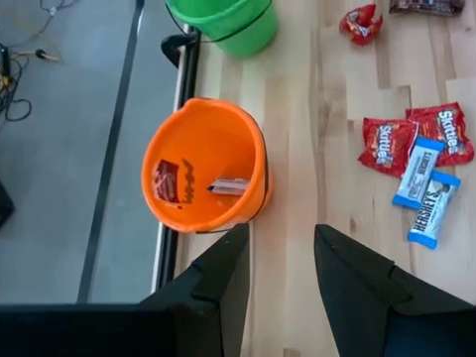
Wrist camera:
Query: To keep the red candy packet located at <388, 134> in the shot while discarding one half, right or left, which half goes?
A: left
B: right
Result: A
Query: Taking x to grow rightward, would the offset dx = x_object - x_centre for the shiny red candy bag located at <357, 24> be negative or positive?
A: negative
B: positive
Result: B
